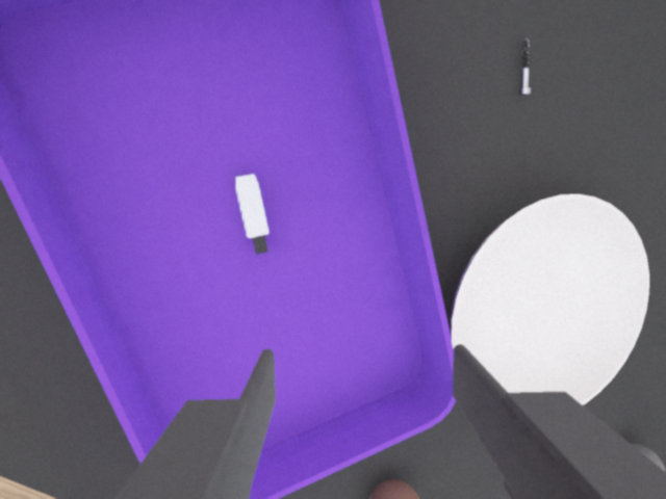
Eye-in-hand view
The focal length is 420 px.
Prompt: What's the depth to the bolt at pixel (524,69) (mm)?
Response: 311 mm

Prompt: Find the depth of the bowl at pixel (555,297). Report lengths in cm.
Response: 36.5 cm

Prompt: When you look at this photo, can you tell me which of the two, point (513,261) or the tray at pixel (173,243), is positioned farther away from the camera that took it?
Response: point (513,261)

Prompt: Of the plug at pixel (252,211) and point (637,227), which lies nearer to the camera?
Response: the plug at pixel (252,211)

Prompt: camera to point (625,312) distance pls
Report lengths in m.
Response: 0.354 m

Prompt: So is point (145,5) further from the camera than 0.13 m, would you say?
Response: yes

